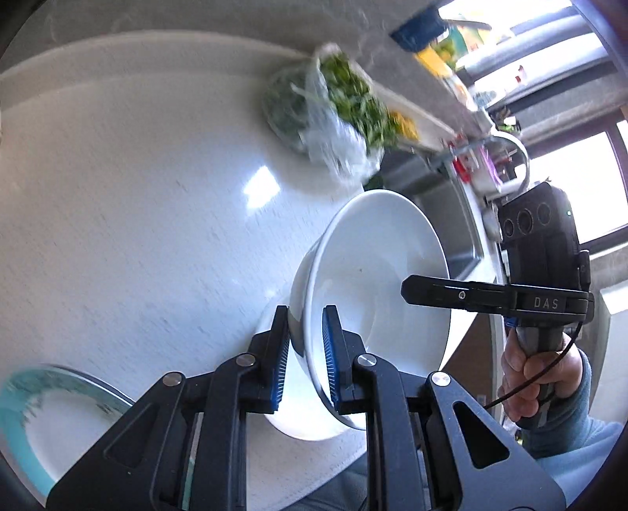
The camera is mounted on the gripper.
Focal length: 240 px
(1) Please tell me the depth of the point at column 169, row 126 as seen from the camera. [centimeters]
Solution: 22.2
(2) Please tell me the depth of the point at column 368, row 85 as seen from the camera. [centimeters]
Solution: 29.0
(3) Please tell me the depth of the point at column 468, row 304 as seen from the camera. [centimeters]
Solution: 12.2
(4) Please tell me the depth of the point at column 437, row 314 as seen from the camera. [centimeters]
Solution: 16.4
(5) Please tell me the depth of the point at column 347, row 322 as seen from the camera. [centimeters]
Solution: 16.8
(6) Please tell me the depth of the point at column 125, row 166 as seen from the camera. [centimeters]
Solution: 18.5
